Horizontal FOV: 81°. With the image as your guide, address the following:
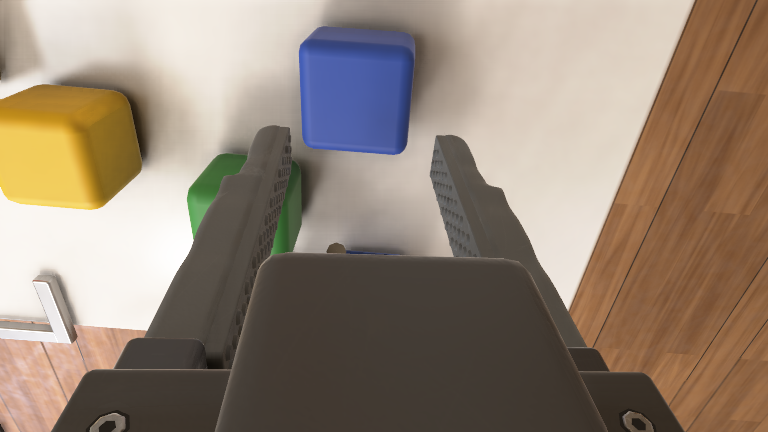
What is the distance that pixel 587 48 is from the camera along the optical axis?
22.3 centimetres

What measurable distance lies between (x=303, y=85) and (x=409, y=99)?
47 mm

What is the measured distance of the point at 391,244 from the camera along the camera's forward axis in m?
0.287

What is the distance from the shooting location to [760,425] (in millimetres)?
1774

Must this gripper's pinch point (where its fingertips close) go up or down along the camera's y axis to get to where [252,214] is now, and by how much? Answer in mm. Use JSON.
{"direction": "down", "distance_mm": 23}

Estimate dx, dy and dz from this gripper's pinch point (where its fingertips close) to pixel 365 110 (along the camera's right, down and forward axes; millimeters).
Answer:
(0, -23, 33)

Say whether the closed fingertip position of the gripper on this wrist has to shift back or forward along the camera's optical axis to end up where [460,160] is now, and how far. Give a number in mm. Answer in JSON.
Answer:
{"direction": "back", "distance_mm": 20}

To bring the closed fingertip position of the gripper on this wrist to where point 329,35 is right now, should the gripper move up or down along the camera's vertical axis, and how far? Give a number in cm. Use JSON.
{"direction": "up", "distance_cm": 5.5}

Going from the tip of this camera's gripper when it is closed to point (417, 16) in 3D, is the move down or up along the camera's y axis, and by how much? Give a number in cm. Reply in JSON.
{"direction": "up", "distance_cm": 7.2}

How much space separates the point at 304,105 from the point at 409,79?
0.157 ft

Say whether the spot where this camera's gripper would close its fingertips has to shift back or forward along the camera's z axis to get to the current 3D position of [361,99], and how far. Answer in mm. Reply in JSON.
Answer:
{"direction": "forward", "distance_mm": 30}

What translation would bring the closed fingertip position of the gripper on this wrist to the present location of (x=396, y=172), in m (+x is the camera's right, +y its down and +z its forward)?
(0.015, -0.001, 0.094)

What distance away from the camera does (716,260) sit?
4.475 feet

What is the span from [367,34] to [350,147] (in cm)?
5.1

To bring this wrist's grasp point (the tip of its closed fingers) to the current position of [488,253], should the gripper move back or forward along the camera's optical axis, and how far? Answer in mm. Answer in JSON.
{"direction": "back", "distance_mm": 60}

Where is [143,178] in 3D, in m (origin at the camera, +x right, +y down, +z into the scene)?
(-0.142, -0.022, 0.267)

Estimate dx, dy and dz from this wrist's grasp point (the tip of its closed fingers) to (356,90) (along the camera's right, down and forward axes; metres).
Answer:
(-0.004, -0.030, 0.028)

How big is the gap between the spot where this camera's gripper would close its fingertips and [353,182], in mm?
99

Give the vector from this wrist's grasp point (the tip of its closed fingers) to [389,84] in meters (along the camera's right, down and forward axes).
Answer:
(0.010, -0.032, 0.026)

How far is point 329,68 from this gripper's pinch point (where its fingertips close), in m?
0.048
